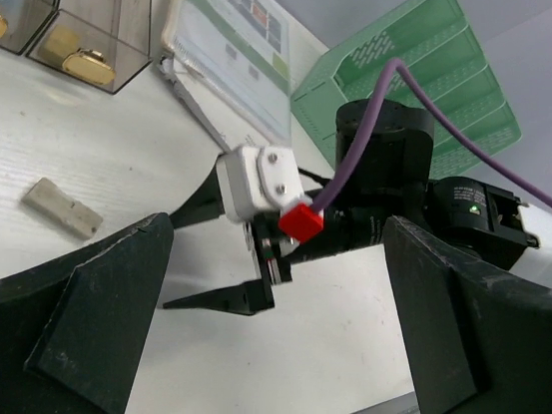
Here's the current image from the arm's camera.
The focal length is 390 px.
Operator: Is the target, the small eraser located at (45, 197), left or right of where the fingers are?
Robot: left
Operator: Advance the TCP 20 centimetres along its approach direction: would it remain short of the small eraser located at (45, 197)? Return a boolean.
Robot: false
